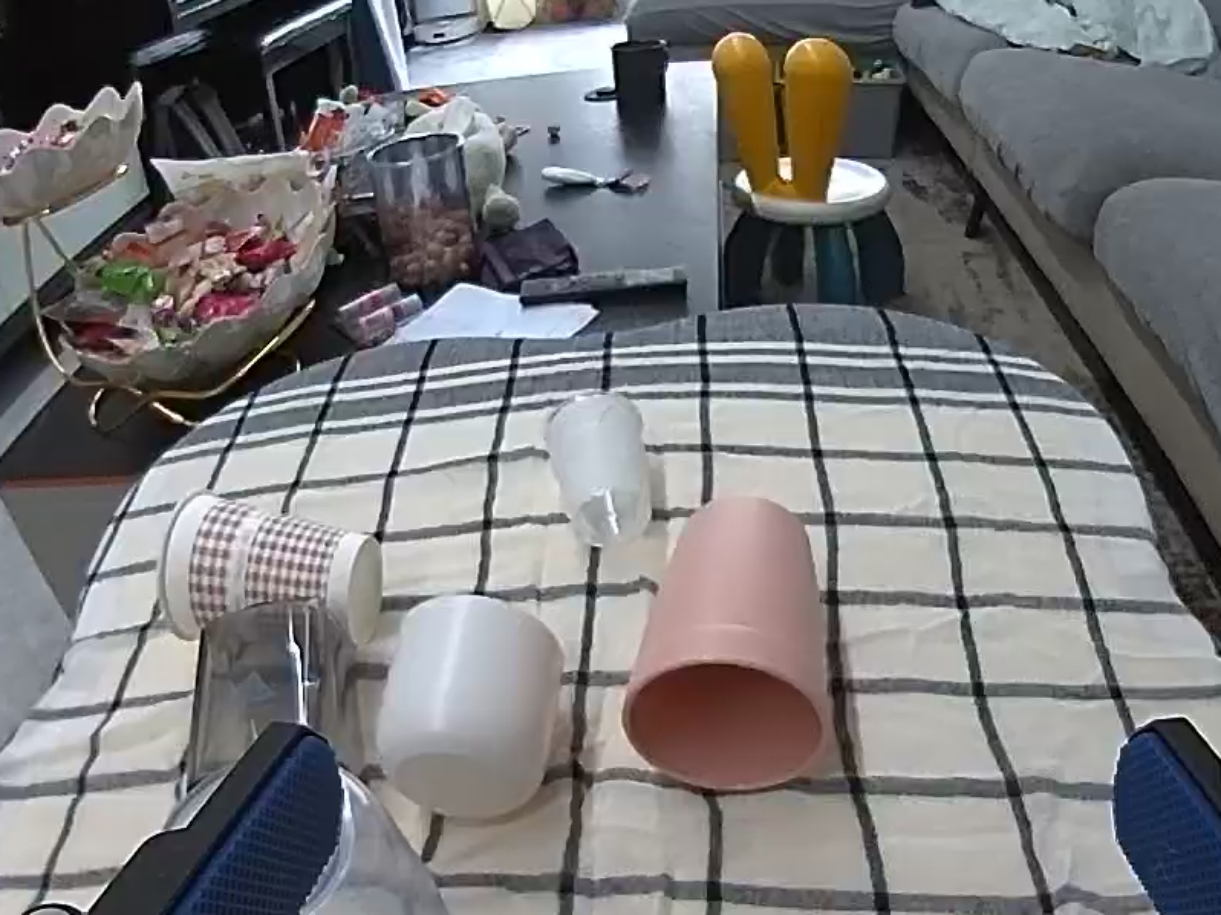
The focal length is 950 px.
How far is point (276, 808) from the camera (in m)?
0.088
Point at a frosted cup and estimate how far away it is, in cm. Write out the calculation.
Pixel: (600, 461)
Edge pixels: (584, 391), (622, 543)
Size in pixels = sqrt((622 - 584)^2 + (543 - 391)^2) = 157 px
Real size: about 8.0 cm
Distance from the camera = focal length * real size / size in pixels = 950 * 8.0 / 157 = 48.4 cm
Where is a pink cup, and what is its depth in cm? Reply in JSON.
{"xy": [727, 649], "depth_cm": 31.5}
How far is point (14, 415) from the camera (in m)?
1.579
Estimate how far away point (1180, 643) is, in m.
0.390
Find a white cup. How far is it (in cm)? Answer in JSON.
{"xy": [468, 701], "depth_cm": 31.9}
